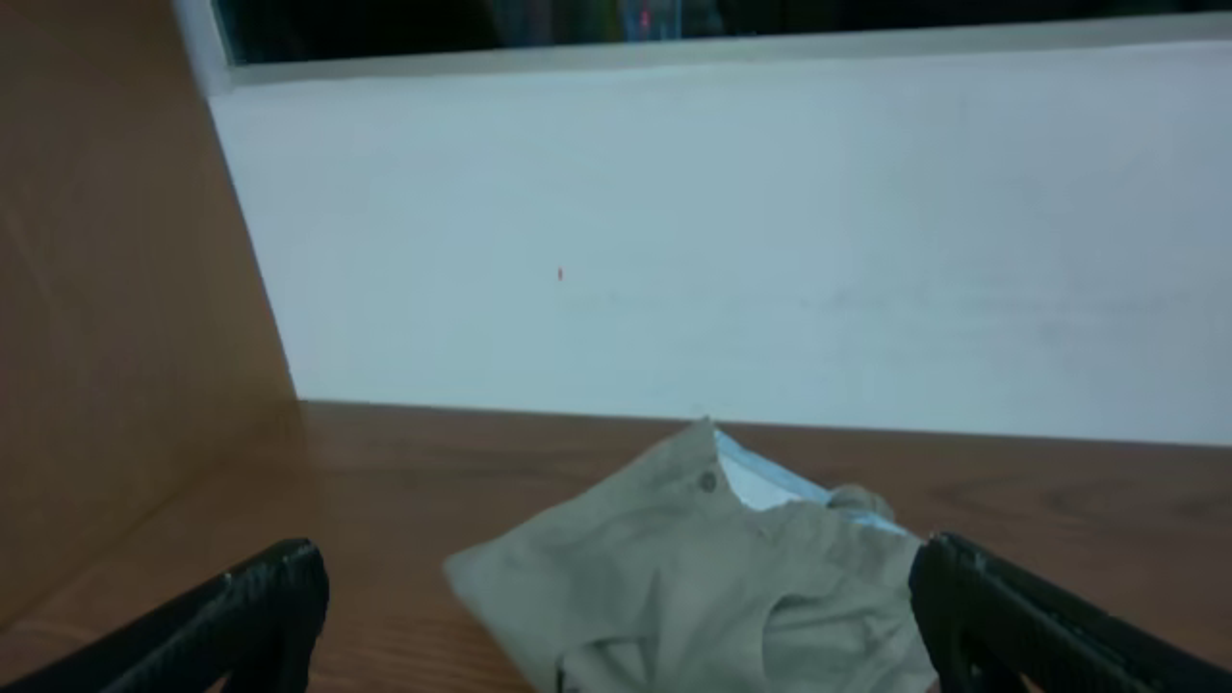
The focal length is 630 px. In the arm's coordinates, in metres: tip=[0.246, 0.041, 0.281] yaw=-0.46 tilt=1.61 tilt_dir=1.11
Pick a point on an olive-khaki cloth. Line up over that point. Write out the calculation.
Olive-khaki cloth: pixel (665, 590)
Going straight down, the gripper lands: below the image
Offset right in the image ≈ 0.023 m
Offset up in the image ≈ 0.230 m
Image right, in the arm's axes = (cos(yaw), sin(yaw)) = (cos(-0.46), sin(-0.46)) = (0.896, -0.444)
Image up, in the arm's axes = (-sin(yaw), cos(yaw)) = (0.444, 0.896)
Move = offset right * image right + offset up * image up = 0.023 * (0.896, -0.444) + 0.230 * (0.444, 0.896) = (0.123, 0.196) m
New position = tip + move = (0.246, 0.041) + (0.123, 0.196) = (0.369, 0.237) m
Distance to move = sqrt(0.123^2 + 0.196^2) = 0.231 m
Lined up already (within 0.02 m)? 0.231 >= 0.02, so no
